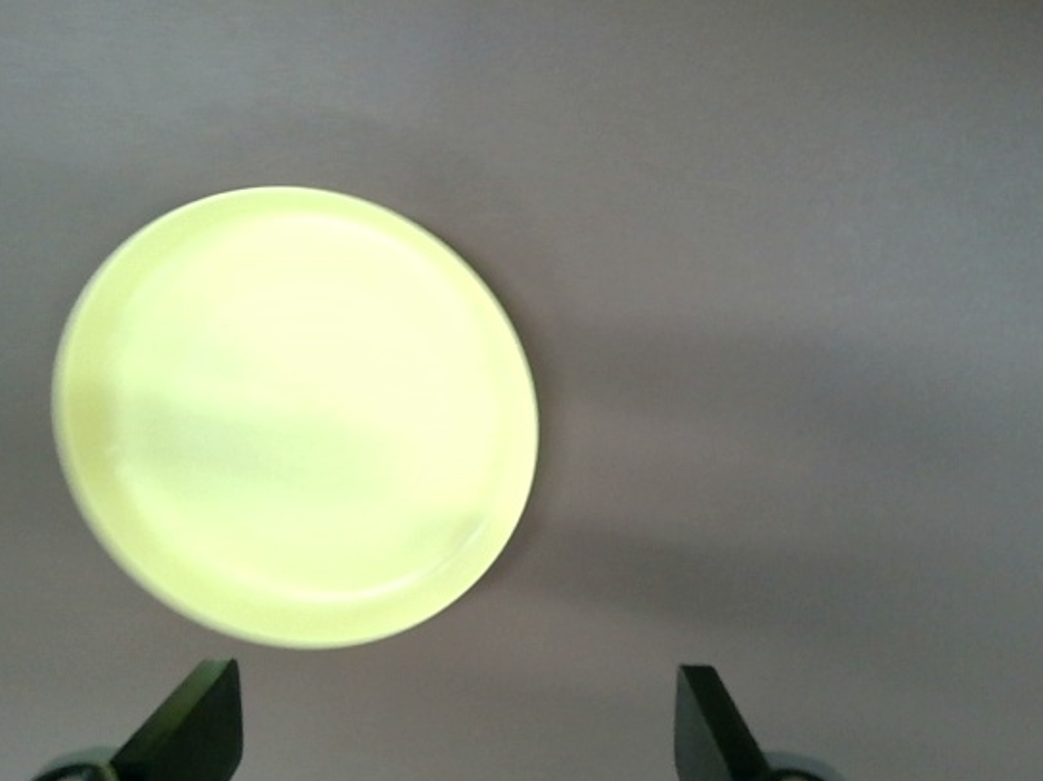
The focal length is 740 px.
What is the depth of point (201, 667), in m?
0.14
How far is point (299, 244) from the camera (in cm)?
27.9
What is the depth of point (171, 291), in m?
0.28
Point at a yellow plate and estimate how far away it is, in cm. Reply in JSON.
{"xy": [295, 402], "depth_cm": 29.7}
